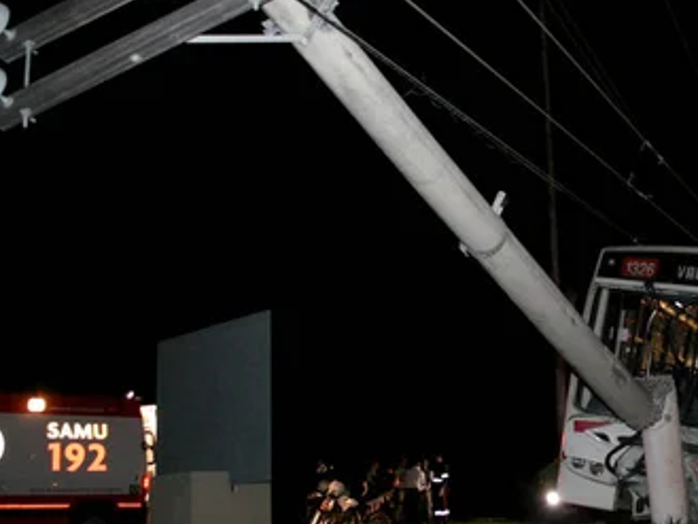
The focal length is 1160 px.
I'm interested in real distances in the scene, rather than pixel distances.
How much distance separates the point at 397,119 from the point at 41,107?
2.50m

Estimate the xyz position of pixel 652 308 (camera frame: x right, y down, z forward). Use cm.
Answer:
(370, 57, 1395)

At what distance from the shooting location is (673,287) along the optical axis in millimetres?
13702

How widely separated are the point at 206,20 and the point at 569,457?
811 centimetres

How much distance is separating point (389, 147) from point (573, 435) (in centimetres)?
648

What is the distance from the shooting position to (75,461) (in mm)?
19949

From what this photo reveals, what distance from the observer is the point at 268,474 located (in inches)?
490

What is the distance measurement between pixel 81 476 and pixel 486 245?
12.5 meters

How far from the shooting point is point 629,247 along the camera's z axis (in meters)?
14.2

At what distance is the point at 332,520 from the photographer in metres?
20.5

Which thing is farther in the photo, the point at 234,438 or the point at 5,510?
the point at 5,510

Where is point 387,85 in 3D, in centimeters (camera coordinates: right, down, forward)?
(27, -124, 820)

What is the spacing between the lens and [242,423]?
12.2 metres

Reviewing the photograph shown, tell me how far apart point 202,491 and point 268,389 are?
1823 millimetres

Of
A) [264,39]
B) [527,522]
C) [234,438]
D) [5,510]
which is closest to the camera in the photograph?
[264,39]

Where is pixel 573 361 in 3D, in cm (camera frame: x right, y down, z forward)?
(218, 97, 1116)

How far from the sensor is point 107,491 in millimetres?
20304

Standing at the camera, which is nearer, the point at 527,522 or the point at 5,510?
the point at 5,510

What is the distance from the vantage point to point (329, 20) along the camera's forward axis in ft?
24.8

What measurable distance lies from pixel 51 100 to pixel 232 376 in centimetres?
430

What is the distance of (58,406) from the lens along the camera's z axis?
20208mm

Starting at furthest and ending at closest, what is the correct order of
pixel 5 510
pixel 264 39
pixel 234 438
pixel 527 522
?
pixel 527 522 → pixel 5 510 → pixel 234 438 → pixel 264 39

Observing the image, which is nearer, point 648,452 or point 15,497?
point 648,452
